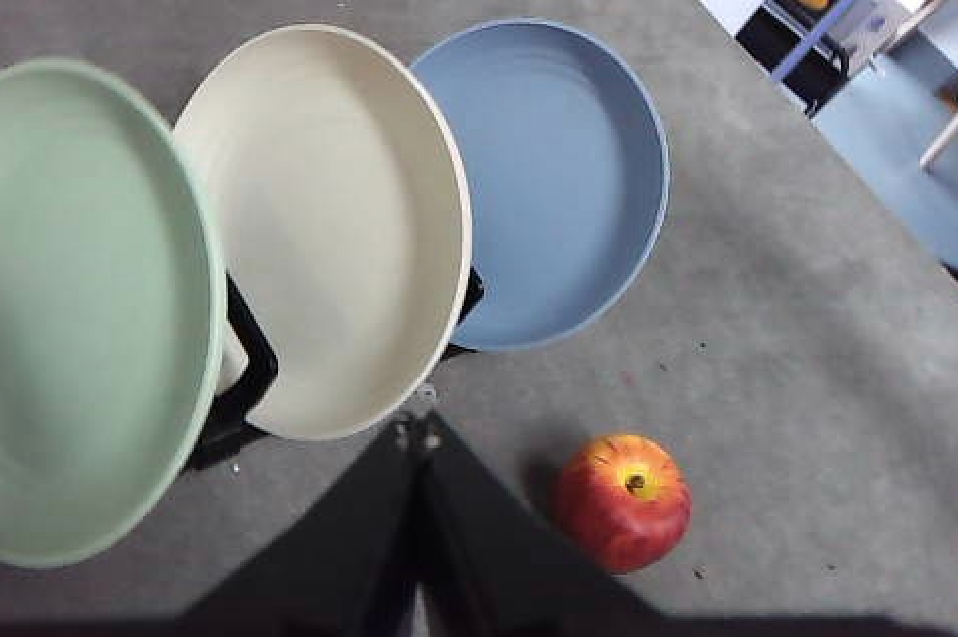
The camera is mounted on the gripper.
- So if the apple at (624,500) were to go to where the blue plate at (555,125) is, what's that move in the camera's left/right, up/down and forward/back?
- 3 cm left / 21 cm up / 6 cm forward.
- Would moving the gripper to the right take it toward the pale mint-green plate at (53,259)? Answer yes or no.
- No.
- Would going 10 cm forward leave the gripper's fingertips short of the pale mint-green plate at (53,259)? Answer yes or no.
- Yes.
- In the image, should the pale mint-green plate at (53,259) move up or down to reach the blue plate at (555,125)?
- Up.
